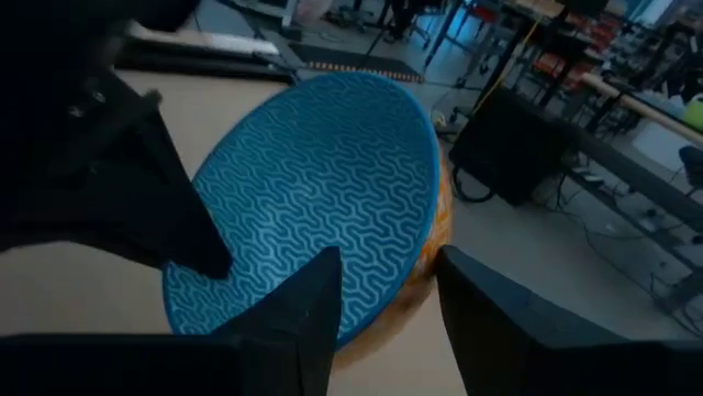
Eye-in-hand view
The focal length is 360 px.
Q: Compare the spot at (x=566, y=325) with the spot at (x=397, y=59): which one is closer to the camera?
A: The spot at (x=566, y=325) is nearer the lens.
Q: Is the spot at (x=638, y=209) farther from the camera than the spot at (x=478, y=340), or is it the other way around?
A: The more distant is the spot at (x=638, y=209).
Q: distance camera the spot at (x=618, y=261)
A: 223 cm, roughly.
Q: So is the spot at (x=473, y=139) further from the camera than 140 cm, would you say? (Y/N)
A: Y.
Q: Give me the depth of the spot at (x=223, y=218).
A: I'd say 17 cm.
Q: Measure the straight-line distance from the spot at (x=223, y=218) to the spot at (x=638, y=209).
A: Straight line: 312 cm.
